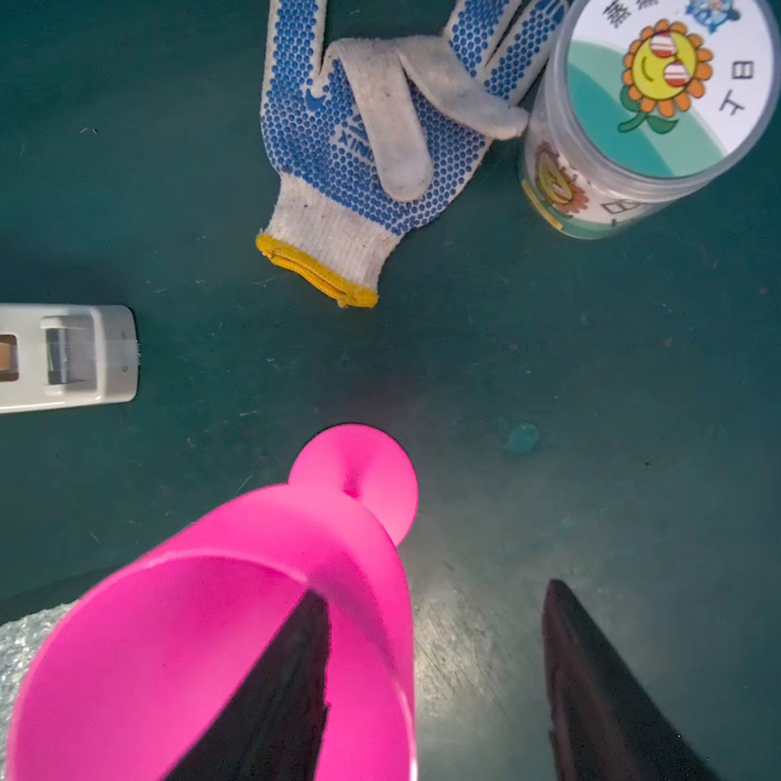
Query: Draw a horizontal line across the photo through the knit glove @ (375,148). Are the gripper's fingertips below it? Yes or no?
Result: yes
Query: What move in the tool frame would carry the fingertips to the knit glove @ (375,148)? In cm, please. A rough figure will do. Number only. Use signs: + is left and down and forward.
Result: 3, -9, 19
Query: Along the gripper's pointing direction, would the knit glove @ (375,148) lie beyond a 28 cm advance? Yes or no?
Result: no
